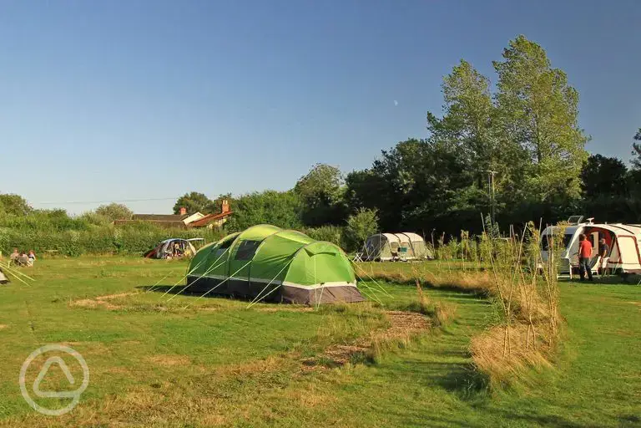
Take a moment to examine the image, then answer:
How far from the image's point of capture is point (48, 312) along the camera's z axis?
13.0m

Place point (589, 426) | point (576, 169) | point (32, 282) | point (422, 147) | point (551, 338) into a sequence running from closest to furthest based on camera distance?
point (589, 426)
point (551, 338)
point (32, 282)
point (576, 169)
point (422, 147)

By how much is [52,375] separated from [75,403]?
4.55 feet

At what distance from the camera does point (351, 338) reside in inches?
382

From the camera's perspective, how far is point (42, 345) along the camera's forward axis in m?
9.04

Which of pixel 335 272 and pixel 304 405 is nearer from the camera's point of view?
pixel 304 405

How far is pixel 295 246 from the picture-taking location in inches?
618

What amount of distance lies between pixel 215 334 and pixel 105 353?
2.19m

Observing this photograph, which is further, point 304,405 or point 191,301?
point 191,301

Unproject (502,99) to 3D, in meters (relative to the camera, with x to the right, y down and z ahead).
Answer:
(14.06, -8.78, 43.41)

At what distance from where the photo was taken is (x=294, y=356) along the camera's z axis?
8422 millimetres

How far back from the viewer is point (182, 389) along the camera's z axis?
656cm

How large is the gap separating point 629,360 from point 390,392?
3772 millimetres

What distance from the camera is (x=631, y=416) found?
17.8 ft

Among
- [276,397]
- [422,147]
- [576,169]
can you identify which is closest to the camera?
[276,397]

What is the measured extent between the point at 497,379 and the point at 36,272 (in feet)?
83.8

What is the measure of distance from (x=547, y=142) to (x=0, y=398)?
42.5 m

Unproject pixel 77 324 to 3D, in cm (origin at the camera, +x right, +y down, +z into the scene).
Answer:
(-483, 219, 1117)

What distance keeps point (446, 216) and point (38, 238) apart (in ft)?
103

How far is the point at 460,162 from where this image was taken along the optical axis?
4631 cm

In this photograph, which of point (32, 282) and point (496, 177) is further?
point (496, 177)

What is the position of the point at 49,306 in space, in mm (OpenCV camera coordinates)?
(-6789, 2312, 14117)

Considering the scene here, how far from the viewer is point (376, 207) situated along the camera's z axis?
4872 centimetres
